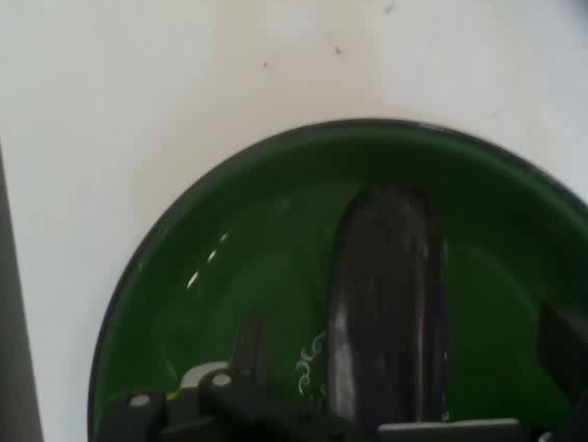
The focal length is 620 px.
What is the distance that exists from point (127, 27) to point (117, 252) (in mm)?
114

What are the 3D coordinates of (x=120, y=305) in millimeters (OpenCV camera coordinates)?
(-66, 32, 239)

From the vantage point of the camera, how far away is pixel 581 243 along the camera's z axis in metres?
0.221

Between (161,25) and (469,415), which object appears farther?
(161,25)

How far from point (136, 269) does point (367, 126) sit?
0.103 meters

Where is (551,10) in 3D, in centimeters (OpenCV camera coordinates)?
(10.4, -8.5, 25.6)

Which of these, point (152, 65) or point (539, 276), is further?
point (152, 65)

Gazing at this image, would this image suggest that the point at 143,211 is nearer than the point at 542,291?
No

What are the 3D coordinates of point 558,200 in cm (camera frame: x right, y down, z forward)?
(9.2, -0.7, 22.1)

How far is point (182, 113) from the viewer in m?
0.296

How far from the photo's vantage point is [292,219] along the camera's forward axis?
0.822ft

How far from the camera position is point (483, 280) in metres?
0.244

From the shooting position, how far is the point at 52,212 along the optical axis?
306 mm

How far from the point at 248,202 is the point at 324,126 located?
0.142ft

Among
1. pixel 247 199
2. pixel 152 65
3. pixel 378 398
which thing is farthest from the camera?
pixel 152 65

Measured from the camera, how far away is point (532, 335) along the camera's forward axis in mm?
237

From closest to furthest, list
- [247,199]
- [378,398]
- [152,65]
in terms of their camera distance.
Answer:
[378,398] < [247,199] < [152,65]

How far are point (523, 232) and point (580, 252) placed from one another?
0.021 metres

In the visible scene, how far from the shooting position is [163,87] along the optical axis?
0.301 m

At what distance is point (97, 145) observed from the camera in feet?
1.003

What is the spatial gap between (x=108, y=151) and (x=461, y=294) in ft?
0.582

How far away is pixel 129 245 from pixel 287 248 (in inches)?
3.32

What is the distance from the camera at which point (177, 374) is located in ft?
0.852
